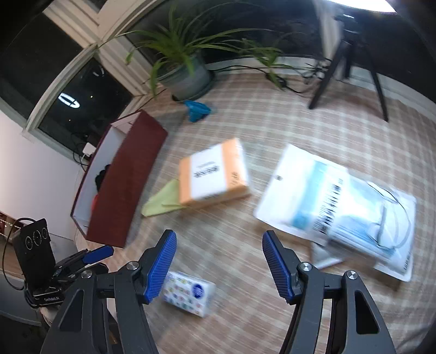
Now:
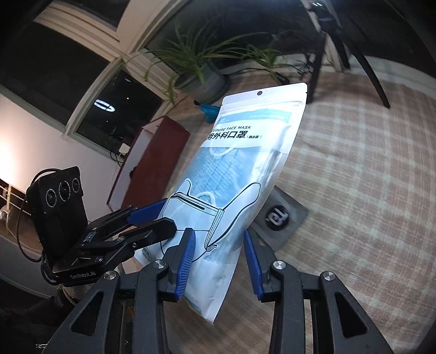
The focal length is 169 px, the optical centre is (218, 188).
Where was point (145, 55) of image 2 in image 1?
[123, 43]
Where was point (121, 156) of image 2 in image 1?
[85, 158]
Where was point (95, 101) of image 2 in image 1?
[60, 94]
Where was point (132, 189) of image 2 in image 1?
[102, 200]
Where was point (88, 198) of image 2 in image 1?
[49, 208]
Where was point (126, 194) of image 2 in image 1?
[95, 207]
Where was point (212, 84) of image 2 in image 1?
[197, 79]
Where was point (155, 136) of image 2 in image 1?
[128, 135]
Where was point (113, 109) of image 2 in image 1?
[78, 105]
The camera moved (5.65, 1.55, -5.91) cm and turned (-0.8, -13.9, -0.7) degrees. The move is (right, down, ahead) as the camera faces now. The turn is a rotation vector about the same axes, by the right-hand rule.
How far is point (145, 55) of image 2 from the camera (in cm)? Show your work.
In image 1: (123, 43)
Lens distortion: too large to triangulate
Depth ~ 50.0 cm
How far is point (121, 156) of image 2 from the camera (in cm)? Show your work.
In image 1: (85, 158)
Lens distortion: too large to triangulate
Depth ~ 64.8 cm
